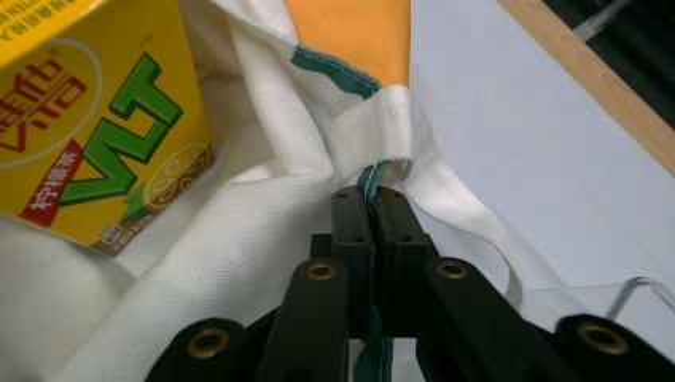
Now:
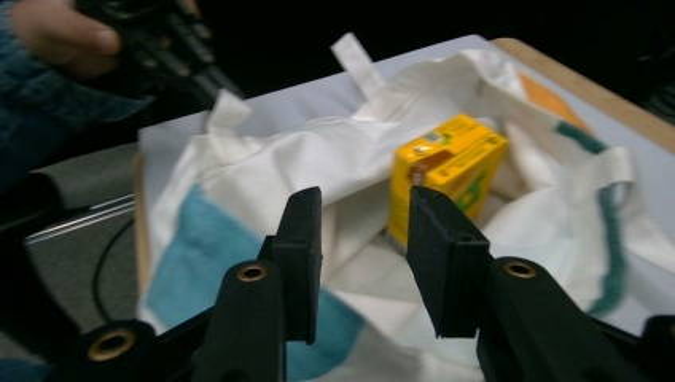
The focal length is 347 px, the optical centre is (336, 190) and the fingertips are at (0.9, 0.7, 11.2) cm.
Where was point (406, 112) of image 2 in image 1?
out of view
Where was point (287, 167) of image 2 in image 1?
out of view
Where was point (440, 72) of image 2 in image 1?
out of view
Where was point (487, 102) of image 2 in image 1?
out of view
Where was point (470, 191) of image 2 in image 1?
[143, 107]
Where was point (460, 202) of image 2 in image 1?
[126, 135]
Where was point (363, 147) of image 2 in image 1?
out of view
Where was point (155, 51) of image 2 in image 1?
out of view
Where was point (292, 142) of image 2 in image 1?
out of view
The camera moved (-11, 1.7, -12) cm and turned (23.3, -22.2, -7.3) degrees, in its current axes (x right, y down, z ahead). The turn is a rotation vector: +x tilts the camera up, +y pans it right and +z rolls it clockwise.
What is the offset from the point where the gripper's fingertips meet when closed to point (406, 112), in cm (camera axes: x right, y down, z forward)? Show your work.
In image 1: out of view, so can't triangulate
Depth by eye ≈ 32.9 cm
Right of the camera = (x − centre x) × depth ÷ focal length = (406 − 336) × 32.9 ÷ 347 = 6.6 cm
Down from the camera = (y − centre y) × depth ÷ focal length = (112 − 190) × 32.9 ÷ 347 = -7.4 cm
Offset = (right, down, depth) − fingertips = (6.6, -7.4, 32.9) − (0.9, 0.7, 11.2) = (5.7, -8.1, 21.7) cm
If I closed now, would that point be between the fingertips? no
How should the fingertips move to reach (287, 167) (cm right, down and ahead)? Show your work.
In image 1: out of view, so can't triangulate
Depth by eye ≈ 24.4 cm
Right of the camera = (x − centre x) × depth ÷ focal length = (287 − 336) × 24.4 ÷ 347 = -3.4 cm
Down from the camera = (y − centre y) × depth ÷ focal length = (167 − 190) × 24.4 ÷ 347 = -1.6 cm
Offset = (right, down, depth) − fingertips = (-3.4, -1.6, 24.4) − (0.9, 0.7, 11.2) = (-4.3, -2.3, 13.2) cm
If I closed now, would that point be between the fingertips? no
